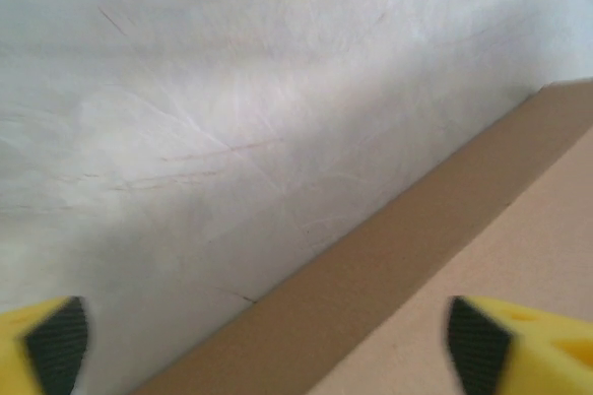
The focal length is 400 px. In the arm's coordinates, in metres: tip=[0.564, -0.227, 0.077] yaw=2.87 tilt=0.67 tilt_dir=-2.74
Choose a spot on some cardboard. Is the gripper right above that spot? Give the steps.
Cardboard: at (269, 357)
Going straight down, the gripper lands at: (187, 264)
Offset right in the picture ≈ 0.011 m
Offset up in the picture ≈ -0.020 m
Picture right, in the arm's axes = (cos(yaw), sin(yaw)) = (cos(2.87), sin(2.87)) = (-0.963, 0.268)
Picture up, in the arm's axes = (-sin(yaw), cos(yaw)) = (-0.268, -0.963)
Move = offset right × picture right + offset up × picture up = 0.011 × (-0.963, 0.268) + (-0.020) × (-0.268, -0.963) = (-0.005, 0.022) m
New position = tip + move = (0.564, -0.227) + (-0.005, 0.022) = (0.559, -0.205) m
Distance to move = √((-0.005)² + 0.022²) = 0.023 m
Lined up (within 0.02 m)? 0.023 ≥ 0.02, so no
